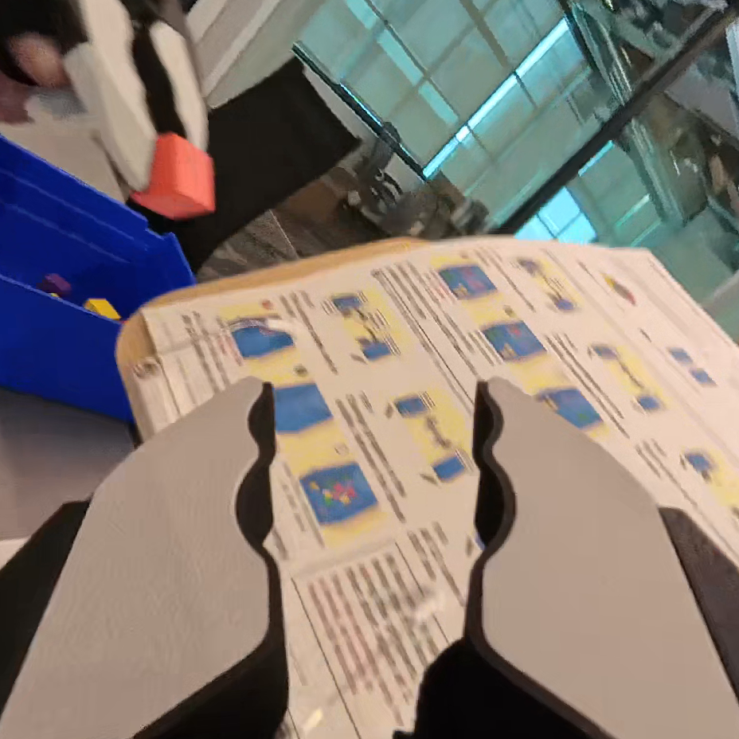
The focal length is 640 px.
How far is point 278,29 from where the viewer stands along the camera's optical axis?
208.00 inches

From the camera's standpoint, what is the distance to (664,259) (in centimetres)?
503.0

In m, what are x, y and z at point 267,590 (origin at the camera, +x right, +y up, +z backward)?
(-0.013, -0.028, -0.077)

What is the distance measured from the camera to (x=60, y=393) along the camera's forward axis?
0.531m

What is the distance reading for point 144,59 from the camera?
1.064 ft

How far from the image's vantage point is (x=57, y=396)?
53.2cm

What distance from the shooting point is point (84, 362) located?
515 mm

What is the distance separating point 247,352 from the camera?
0.371 metres

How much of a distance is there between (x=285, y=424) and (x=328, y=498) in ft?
0.167

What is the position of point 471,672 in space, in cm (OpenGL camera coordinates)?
(1.2, -3.5, -7.1)

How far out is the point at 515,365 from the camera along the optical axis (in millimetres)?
382

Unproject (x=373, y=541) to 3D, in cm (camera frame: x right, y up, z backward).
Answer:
(0.2, -8.3, -29.8)

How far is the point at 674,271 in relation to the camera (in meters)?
4.758
